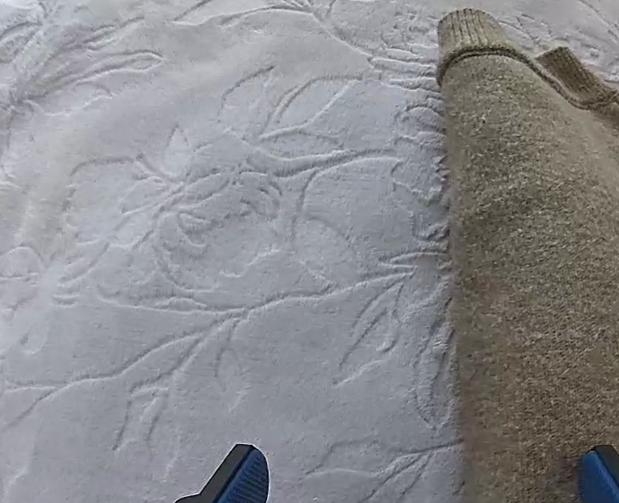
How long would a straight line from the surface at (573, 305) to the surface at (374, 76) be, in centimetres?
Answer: 12.2 centimetres
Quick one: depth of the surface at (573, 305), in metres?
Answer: 0.124 metres
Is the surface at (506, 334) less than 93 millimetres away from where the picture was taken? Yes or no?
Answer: no
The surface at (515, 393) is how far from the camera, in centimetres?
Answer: 12.1 centimetres
